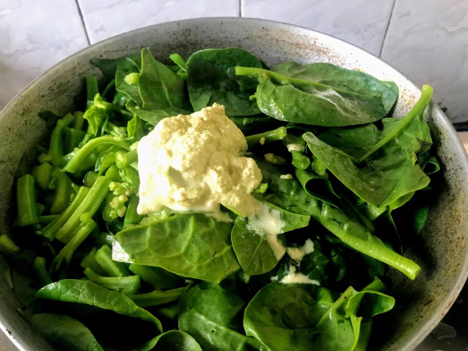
Operator: Along whichever side is longest, how long is the spinach leaf at (321,94) (centimetres)?
Robot: approx. 10 cm
Operator: Estimate the true distance between the glossy green leaf at (337,221) and the spinach leaf at (321,94). (in centimetres)
Robot: approx. 9 cm
